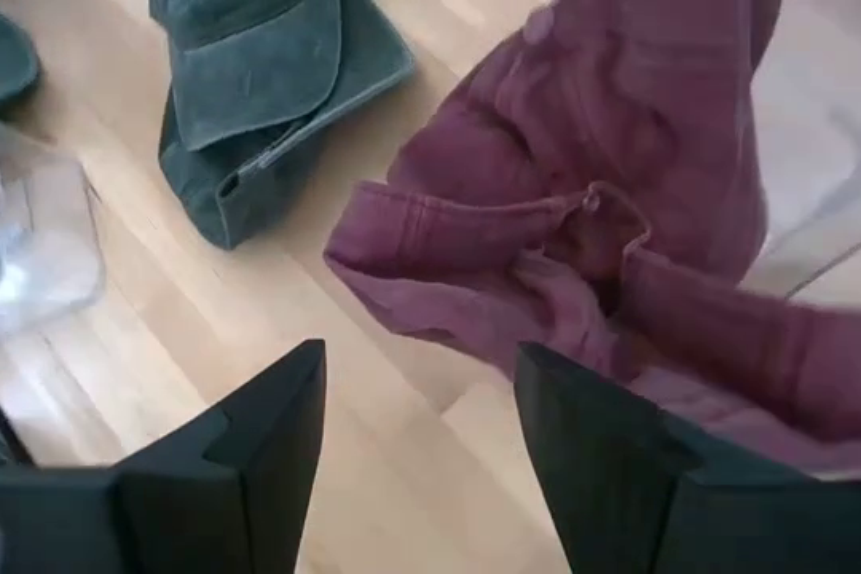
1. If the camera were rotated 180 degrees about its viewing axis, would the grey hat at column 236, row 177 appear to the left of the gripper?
No
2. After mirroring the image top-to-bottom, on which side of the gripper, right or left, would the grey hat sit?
Left
